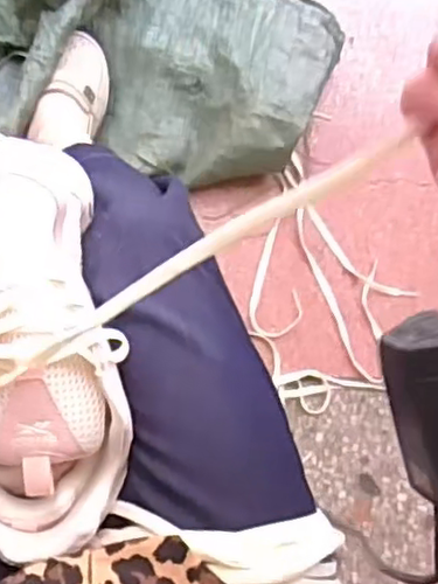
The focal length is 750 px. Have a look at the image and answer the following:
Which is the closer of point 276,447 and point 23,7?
point 276,447

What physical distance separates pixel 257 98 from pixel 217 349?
49.5 centimetres

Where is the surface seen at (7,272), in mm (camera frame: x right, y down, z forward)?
(-122, -11, 429)

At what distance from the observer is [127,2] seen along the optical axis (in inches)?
36.38

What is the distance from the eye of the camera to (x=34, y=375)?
0.413 metres

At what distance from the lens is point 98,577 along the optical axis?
1.197 feet

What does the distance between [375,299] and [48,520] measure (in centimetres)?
60.1

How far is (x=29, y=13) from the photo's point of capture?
2.868 feet

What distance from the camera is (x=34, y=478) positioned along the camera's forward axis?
41.4 cm

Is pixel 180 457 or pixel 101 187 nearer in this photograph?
pixel 180 457

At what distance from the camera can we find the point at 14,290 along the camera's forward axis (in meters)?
0.420

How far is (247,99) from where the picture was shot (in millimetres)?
889

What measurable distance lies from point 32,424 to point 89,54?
594mm

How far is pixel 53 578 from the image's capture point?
359 mm

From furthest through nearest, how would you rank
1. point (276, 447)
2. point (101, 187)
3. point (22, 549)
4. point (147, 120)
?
point (147, 120), point (101, 187), point (276, 447), point (22, 549)

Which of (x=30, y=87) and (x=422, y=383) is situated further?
(x=30, y=87)

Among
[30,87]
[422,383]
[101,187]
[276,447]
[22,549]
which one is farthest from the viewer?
[30,87]

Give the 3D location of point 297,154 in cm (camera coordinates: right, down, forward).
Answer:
(9.6, -16.9, 96.9)

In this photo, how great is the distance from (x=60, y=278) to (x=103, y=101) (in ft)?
1.661

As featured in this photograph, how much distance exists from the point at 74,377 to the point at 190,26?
2.045 feet

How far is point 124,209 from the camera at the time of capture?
0.509 metres

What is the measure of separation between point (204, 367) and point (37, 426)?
10.6cm

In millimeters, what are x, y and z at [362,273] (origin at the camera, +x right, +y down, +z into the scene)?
(177, -21, 959)
